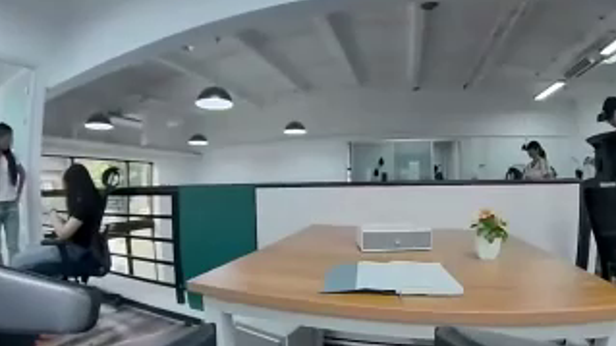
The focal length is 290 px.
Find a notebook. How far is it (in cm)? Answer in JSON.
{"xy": [392, 281], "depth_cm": 63.6}
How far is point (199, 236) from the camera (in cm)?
194.6
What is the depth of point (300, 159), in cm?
656.5
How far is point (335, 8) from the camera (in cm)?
182.2
